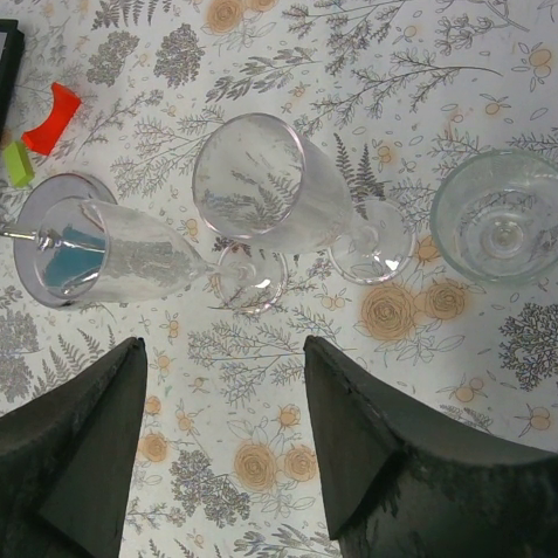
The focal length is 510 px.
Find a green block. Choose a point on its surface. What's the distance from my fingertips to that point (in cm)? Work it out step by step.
Where the fingertips would meet: pixel (224, 345), depth ≈ 14.9 cm
Green block: pixel (16, 159), depth ≈ 58.6 cm
Ahead = object depth - fingertip depth = 58.6 - 14.9 = 43.7 cm
Right of the fingertips ≈ -24.4 cm
Down from the fingertips ≈ -16.2 cm
Total distance = √(ahead² + right² + down²) = √(43.7² + (-24.4)² + (-16.2)²) = 52.6 cm
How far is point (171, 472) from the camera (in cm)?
46.9
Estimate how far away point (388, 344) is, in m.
0.380
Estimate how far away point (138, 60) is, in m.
0.519
